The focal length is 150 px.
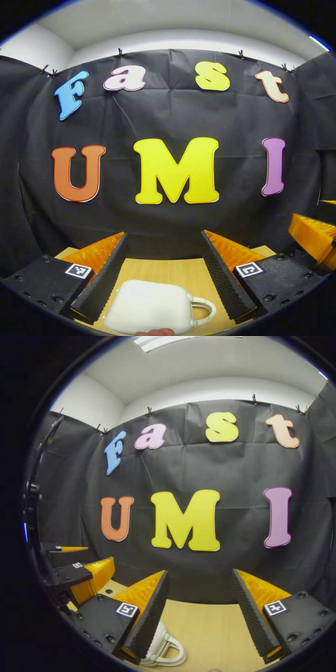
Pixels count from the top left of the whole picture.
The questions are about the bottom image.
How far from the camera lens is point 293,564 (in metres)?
0.50

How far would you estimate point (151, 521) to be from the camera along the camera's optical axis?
31.98 inches

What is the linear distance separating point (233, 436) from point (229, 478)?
0.930 feet

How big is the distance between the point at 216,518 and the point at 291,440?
0.67 m

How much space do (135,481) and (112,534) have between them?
406 millimetres

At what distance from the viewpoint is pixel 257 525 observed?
1.961 feet

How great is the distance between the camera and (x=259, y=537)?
0.59 meters

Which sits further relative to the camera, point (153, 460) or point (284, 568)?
point (153, 460)

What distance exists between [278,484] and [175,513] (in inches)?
21.06

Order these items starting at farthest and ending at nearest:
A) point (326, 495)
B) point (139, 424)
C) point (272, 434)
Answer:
point (139, 424) > point (272, 434) > point (326, 495)

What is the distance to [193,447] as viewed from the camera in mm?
772

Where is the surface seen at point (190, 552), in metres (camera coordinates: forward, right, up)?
(0.710, 0.104, -0.267)

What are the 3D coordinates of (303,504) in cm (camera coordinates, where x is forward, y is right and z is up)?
(53.0, 64.5, 1.6)

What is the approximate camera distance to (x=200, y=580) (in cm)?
67.3

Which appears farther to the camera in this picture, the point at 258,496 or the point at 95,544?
the point at 95,544

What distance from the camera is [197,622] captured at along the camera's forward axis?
487mm

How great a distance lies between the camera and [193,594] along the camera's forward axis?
686 mm
